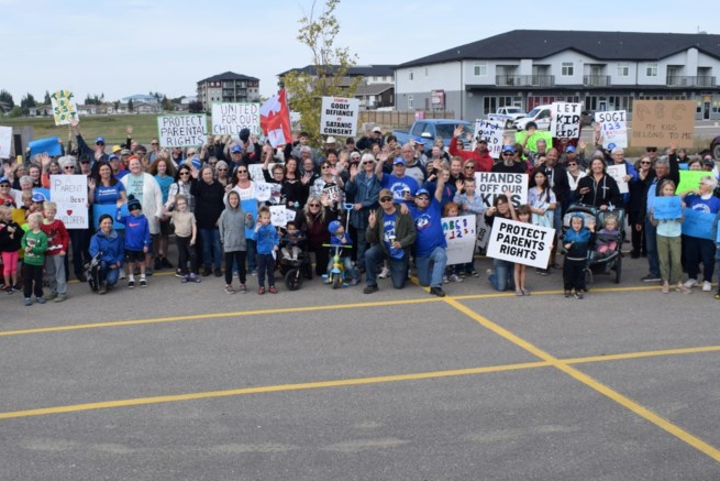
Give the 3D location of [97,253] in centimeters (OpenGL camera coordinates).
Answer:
(-417, -21, -1179)

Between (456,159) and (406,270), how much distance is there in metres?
2.53

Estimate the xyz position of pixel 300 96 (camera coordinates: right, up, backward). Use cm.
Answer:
(-197, 476, -2493)

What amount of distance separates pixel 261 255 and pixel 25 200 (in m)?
3.93

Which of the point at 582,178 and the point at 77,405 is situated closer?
the point at 77,405

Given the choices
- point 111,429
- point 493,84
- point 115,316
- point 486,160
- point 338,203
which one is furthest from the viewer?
point 493,84

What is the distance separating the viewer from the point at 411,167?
45.5 feet

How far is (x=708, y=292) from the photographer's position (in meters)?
11.9

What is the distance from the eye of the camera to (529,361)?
8658 mm

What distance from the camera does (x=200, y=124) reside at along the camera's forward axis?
662 inches

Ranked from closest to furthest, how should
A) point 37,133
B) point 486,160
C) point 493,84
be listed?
point 486,160 < point 37,133 < point 493,84

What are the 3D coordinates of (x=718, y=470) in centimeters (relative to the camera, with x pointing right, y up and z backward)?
(282, -181, -614)

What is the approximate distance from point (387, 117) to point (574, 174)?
55823 millimetres

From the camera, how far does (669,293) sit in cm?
1185

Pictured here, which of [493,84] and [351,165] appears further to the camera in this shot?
[493,84]

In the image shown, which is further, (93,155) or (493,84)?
(493,84)

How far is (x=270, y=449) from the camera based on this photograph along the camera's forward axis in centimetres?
638

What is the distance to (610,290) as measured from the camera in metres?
12.1

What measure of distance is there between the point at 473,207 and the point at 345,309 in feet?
11.6

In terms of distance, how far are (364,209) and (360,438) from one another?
639cm

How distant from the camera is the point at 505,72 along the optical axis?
78461 mm

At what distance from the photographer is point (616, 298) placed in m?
11.5

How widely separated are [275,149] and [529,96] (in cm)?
6678
